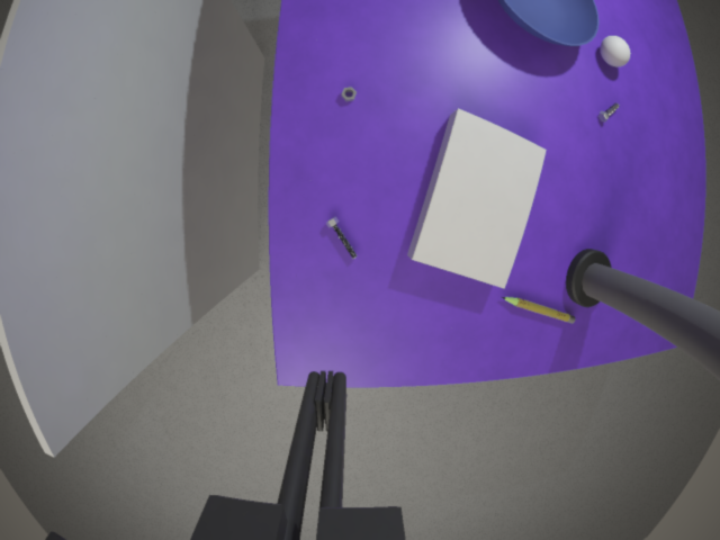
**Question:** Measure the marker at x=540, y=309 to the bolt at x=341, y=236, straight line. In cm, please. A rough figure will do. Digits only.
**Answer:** 30

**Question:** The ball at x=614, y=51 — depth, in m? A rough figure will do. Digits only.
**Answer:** 0.31

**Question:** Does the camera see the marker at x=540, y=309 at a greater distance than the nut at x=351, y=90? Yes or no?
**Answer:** yes

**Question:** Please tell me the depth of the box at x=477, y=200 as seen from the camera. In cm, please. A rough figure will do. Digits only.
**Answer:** 36

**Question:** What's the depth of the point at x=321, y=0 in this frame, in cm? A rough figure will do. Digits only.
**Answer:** 33

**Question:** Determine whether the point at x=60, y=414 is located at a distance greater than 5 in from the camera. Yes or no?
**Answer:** yes

